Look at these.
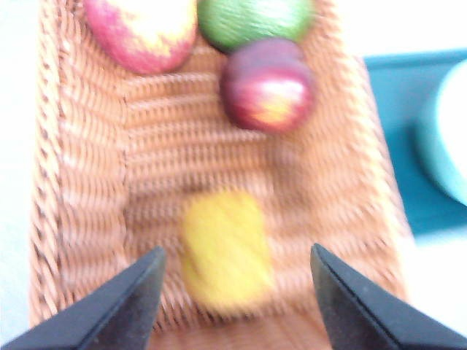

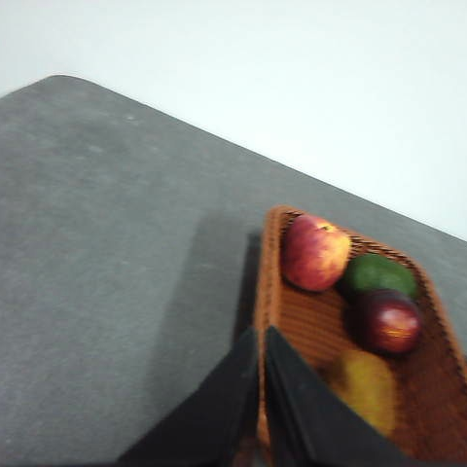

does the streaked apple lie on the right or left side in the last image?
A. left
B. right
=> B. right
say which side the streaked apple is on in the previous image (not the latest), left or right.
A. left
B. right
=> A. left
